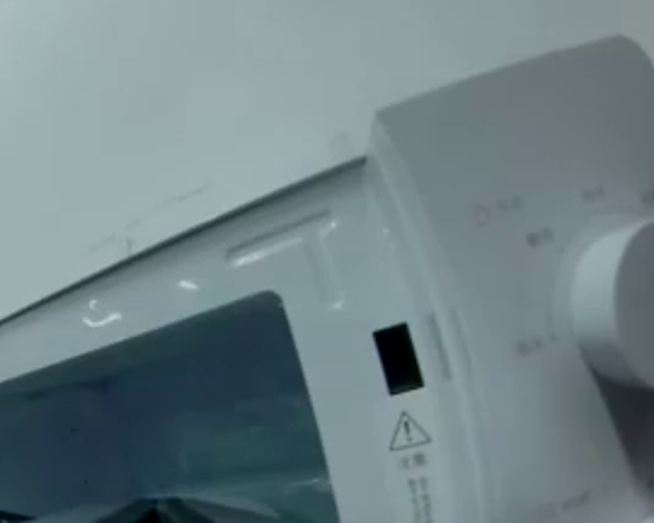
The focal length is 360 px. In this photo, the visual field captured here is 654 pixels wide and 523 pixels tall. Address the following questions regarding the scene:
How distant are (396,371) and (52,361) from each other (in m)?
0.152

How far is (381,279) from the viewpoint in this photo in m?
0.131

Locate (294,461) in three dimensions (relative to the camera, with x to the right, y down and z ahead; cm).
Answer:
(-2.4, 22.3, 38.6)

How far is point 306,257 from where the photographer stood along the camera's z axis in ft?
0.444

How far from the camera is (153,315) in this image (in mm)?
136

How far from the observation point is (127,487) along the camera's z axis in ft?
1.167

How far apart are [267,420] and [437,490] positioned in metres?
0.317

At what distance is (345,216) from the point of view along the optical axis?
13.5 centimetres

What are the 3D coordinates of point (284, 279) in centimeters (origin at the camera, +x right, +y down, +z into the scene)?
(-1.5, 0.6, 13.5)

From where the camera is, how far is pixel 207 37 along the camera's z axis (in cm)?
57.9

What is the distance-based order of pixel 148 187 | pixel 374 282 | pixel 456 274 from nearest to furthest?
1. pixel 456 274
2. pixel 374 282
3. pixel 148 187

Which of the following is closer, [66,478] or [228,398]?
[66,478]

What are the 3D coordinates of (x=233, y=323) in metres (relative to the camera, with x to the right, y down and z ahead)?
(-0.037, 0.025, 0.146)

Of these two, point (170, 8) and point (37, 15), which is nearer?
point (170, 8)

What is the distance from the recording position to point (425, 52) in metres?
0.524

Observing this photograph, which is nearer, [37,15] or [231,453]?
[231,453]

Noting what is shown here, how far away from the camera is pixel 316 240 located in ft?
0.445

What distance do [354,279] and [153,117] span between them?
582 millimetres

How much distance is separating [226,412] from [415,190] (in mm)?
381

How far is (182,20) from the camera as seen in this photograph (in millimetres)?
595

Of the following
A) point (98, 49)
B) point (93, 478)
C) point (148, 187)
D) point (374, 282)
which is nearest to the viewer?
point (374, 282)

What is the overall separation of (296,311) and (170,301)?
50 millimetres
